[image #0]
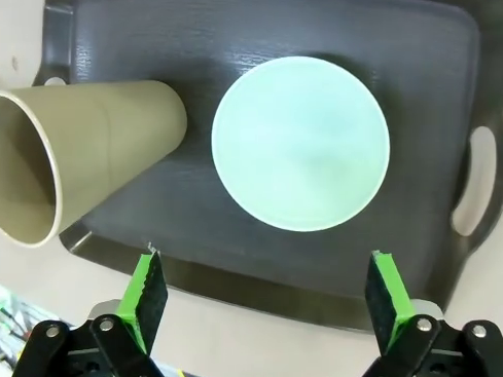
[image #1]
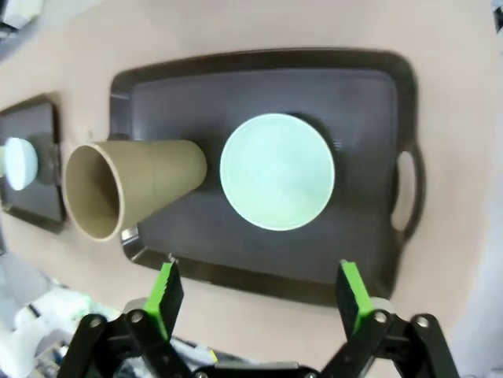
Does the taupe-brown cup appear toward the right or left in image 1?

left

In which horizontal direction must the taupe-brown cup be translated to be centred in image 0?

right

